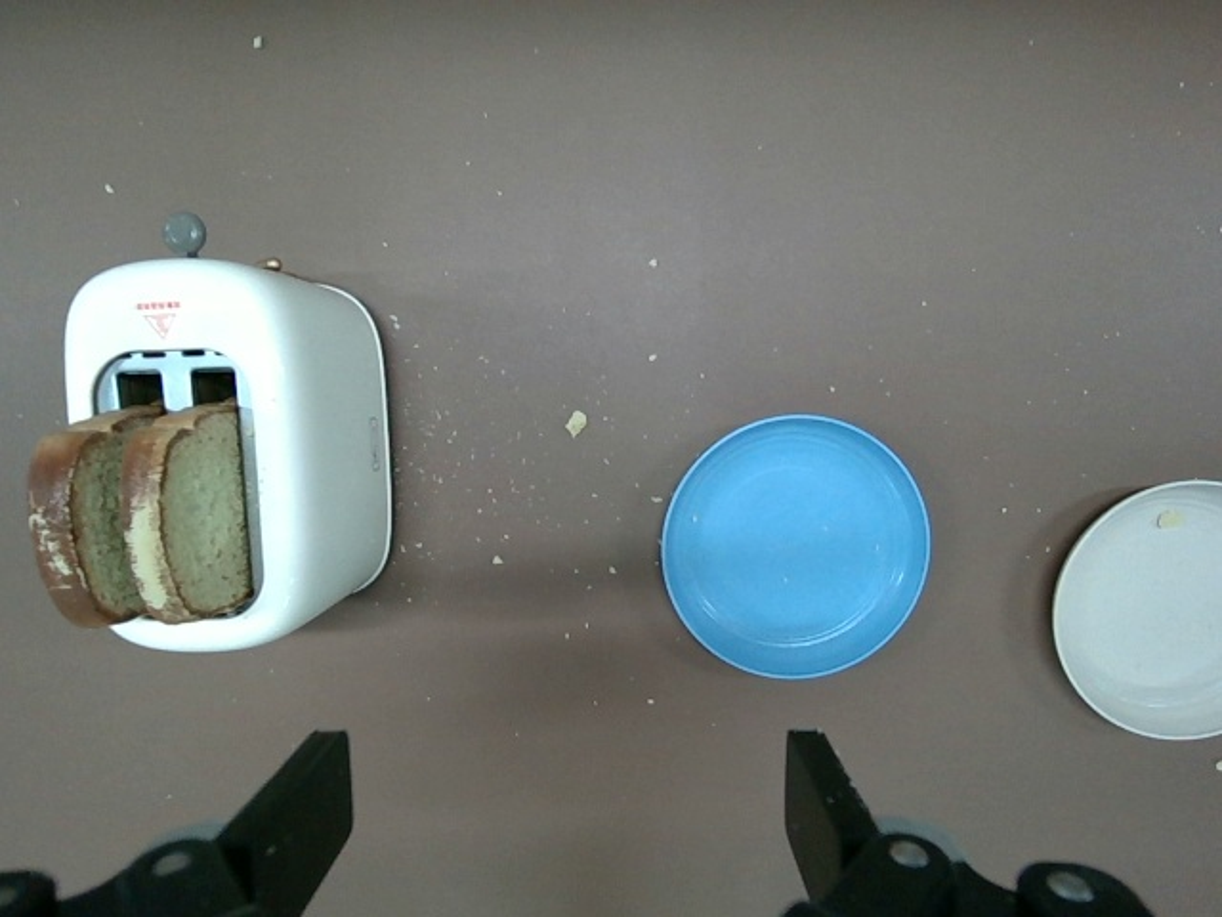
How wide is the blue plate from the gripper's point of view? -> Roughly 19.7 centimeters
Along the viewing direction, how far away is the toaster? -> Roughly 39.9 centimeters
what is distance of the blue plate to the camera -> Roughly 56.3 centimeters
Give me the direct distance from the bread slice near (79, 459) to the toaster near (180, 333). -> Roughly 8.9 centimeters
Please tell me the depth of the bread slice near (79, 459) as seen from the camera. -> Roughly 34.5 centimeters
